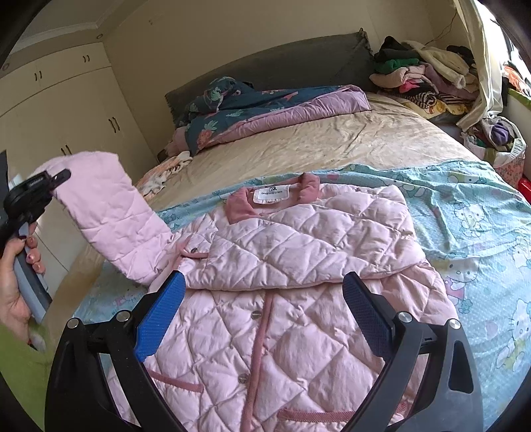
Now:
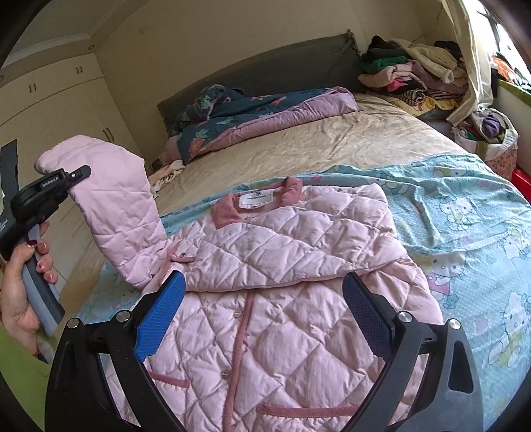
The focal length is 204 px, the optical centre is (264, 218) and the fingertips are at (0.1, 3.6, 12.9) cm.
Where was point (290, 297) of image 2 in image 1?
[312, 299]
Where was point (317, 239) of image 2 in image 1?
[339, 239]
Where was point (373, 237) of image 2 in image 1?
[394, 239]
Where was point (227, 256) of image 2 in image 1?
[244, 253]
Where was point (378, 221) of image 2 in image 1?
[400, 224]
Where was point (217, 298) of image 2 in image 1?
[232, 297]
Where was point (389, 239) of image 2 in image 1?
[409, 242]
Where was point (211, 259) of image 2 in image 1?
[227, 256]
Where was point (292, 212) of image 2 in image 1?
[312, 210]
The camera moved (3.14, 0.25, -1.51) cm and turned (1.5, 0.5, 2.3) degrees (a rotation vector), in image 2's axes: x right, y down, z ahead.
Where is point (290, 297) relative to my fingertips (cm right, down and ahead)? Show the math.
Same point in image 1: (312, 299)
Lens distortion: too large to triangulate
Estimated depth ≈ 27.3 cm
Right of the camera ≈ 3.7 cm
Down from the camera ≈ 11.3 cm
From the fingertips = (right, down, depth) - fingertips = (3.7, 11.3, 27.3) - (0.1, 3.6, 12.9) = (3.6, 7.7, 14.4) cm
Between the fingers? no
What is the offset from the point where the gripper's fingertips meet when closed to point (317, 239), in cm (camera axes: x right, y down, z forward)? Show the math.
Same point in image 1: (339, 239)
Lens distortion: too large to triangulate
Estimated depth ≈ 31.4 cm
Right of the camera ≈ 8.3 cm
Down from the camera ≈ 3.3 cm
From the fingertips = (right, down, depth) - fingertips = (8.3, 3.3, 31.4) - (0.1, 3.6, 12.9) = (8.2, -0.3, 18.5) cm
Between the fingers? no
